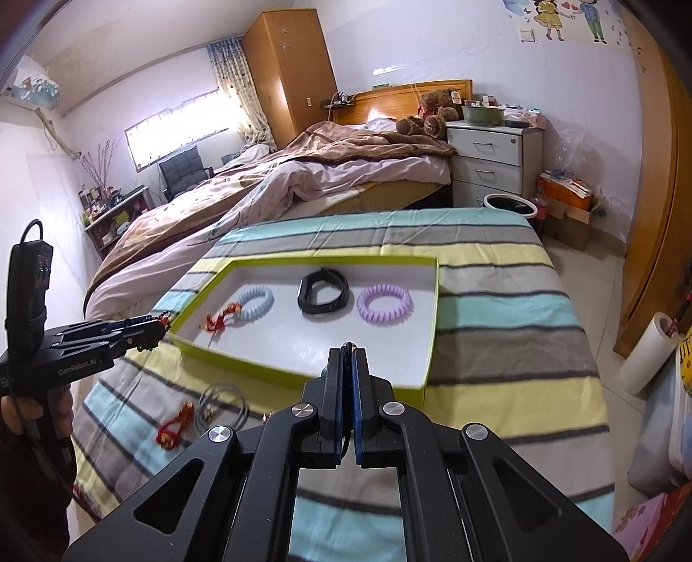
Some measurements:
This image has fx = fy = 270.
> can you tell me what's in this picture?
in a bedroom, a gripper reaches over a striped cloth toward a green-rimmed white tray holding blue, black and purple rings, with a second gripper held at the left and an unmade bed behind.
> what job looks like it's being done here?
sorting bands and bracelets into a tray
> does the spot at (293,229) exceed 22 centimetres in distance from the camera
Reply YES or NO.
YES
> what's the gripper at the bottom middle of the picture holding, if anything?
nothing that i can see
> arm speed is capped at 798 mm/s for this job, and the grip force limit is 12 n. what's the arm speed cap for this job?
the arm speed is capped at 798 mm/s.
